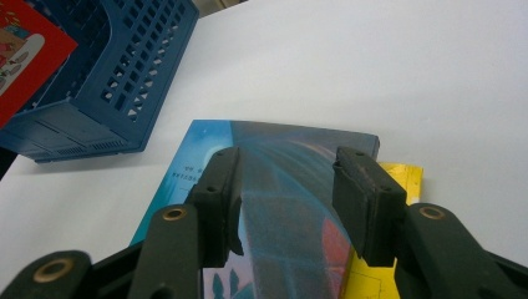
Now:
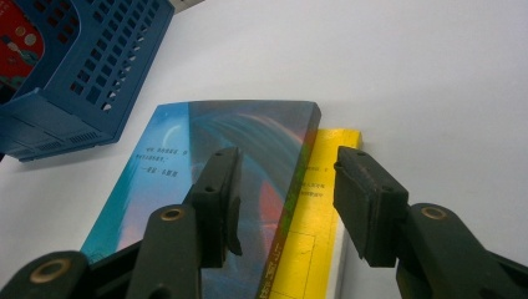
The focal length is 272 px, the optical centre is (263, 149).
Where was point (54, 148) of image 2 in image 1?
[74, 153]
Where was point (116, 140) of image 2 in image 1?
[142, 149]
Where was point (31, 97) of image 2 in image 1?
[62, 106]
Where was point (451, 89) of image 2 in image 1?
[520, 128]
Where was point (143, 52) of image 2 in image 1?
[169, 57]
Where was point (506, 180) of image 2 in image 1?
out of view
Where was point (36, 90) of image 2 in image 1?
[68, 99]
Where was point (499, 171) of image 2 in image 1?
out of view
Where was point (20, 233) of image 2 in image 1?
[41, 240]
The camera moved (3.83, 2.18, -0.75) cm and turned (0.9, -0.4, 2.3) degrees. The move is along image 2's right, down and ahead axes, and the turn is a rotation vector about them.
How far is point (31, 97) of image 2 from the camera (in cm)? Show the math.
In image 1: (62, 106)
Lens distortion: small
Corrected for the turn = (62, 106) rotated by (-0.9, 0.4, -2.3) degrees = (64, 119)
Shift in x = 64 - 31 = 33 px
Pixels from centre = 64 - 263 = -199 px
Depth = (focal length · move right - pixels from centre · move ahead) / shift = (272 · 3.83 - (-199) · (-0.75)) / 33 = (1041.76 - 149.25) / 33 = 892.51 / 33 = 27.0 cm
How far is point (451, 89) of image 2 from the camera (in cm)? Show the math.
In image 1: (520, 128)
Lens distortion: small
Corrected for the turn = (520, 128) rotated by (-0.9, 0.4, -2.3) degrees = (522, 122)
Shift in x = 522 - 451 = 71 px
Pixels from centre = 522 - 263 = 259 px
Depth = (focal length · move right - pixels from centre · move ahead) / shift = (272 · 3.83 - 259 · (-0.75)) / 71 = (1041.76 - (-194.25)) / 71 = 1236.01 / 71 = 17.4 cm
